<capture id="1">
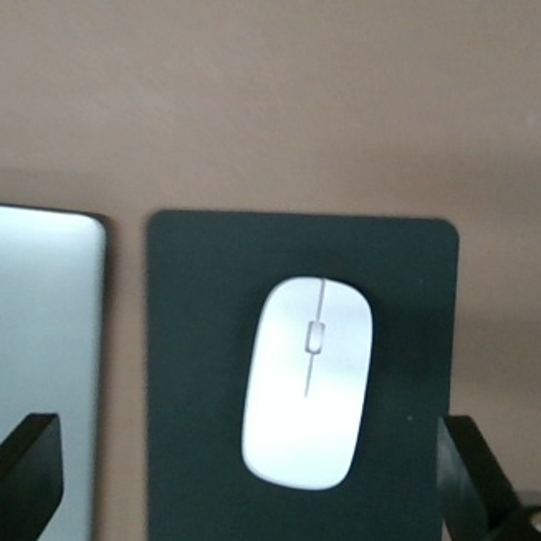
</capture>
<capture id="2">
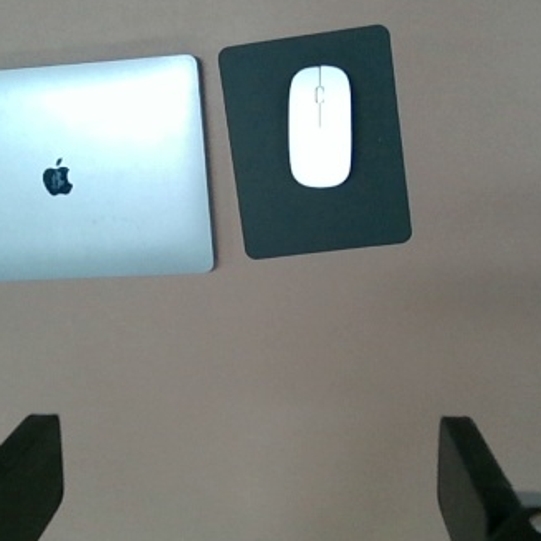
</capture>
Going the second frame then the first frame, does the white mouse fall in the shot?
yes
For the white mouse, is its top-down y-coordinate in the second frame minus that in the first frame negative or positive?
negative
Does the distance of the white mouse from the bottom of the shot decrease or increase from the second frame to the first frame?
decrease
